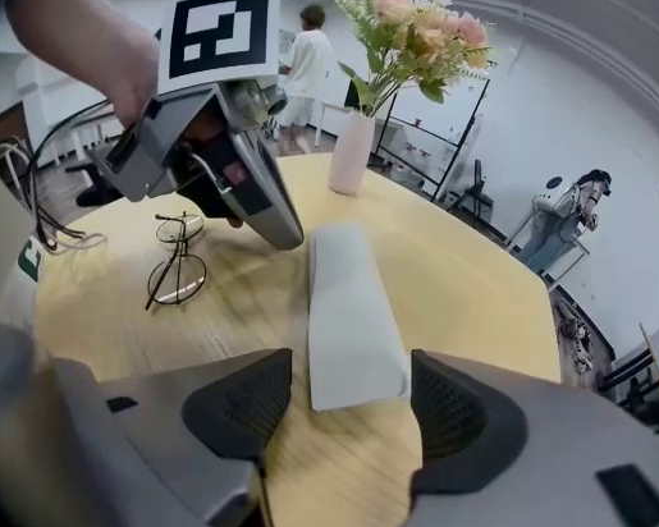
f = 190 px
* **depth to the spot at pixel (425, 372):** 0.071m
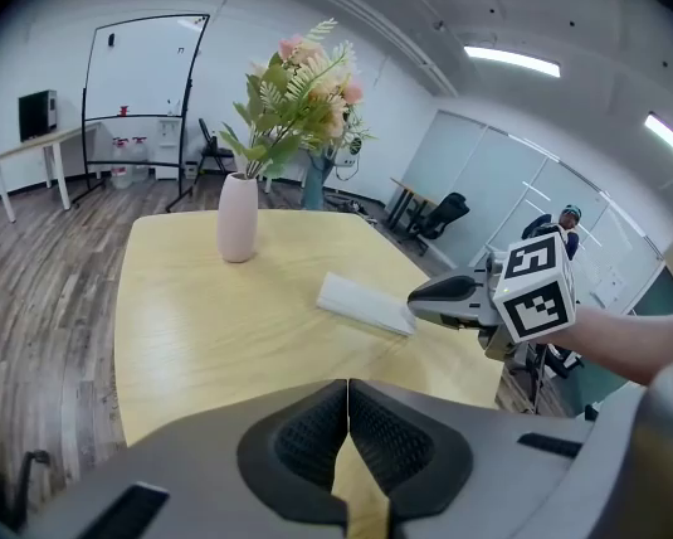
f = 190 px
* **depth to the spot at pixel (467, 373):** 0.269m
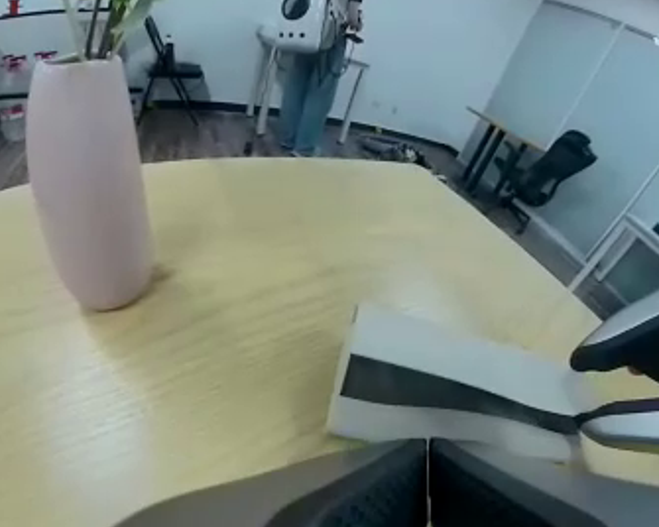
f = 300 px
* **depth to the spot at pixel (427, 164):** 2.847m
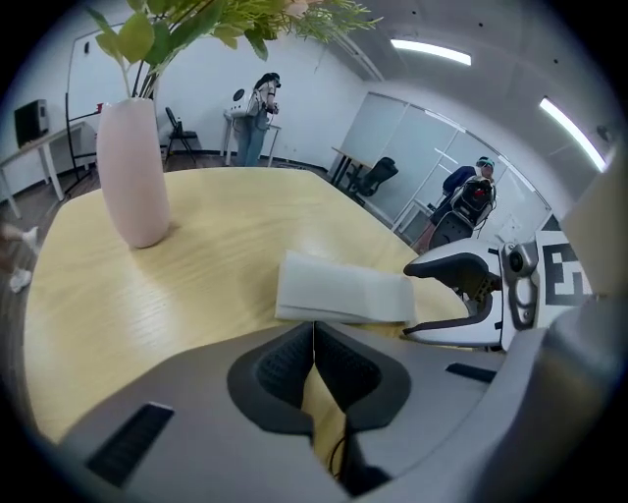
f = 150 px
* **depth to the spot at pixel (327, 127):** 2.832m
